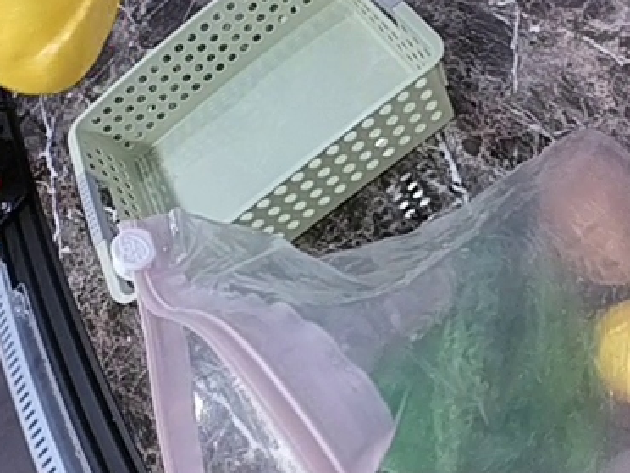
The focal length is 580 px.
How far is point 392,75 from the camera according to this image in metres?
0.468

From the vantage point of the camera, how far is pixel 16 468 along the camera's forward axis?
508mm

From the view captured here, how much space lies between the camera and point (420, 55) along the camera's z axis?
40.2 cm

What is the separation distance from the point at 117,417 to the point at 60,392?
0.082 meters

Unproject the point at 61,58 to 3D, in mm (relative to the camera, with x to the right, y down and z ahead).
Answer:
(-81, -55, 167)

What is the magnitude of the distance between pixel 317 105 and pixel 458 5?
0.152 m

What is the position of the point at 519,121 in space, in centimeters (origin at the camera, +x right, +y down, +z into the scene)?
(15.2, -8.5, 40.8)

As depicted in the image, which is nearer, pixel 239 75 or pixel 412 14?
pixel 412 14

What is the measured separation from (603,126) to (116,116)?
1.384ft

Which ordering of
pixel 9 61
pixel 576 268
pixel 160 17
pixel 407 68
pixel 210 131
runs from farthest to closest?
pixel 160 17
pixel 210 131
pixel 407 68
pixel 576 268
pixel 9 61

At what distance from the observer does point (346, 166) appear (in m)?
0.407

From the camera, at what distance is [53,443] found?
1.627 feet

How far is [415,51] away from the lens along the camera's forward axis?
410 millimetres

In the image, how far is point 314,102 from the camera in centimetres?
49.4

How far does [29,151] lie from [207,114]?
11.45 inches

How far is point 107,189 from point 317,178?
0.687 ft

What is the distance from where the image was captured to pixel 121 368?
0.491 m

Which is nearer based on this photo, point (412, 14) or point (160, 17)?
point (412, 14)

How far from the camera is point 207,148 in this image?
528 millimetres

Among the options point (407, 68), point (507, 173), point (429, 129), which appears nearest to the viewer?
point (507, 173)

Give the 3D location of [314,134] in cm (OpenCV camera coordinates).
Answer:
(-0.1, -8.5, 48.1)

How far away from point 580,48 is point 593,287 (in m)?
0.235

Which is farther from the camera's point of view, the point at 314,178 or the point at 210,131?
the point at 210,131
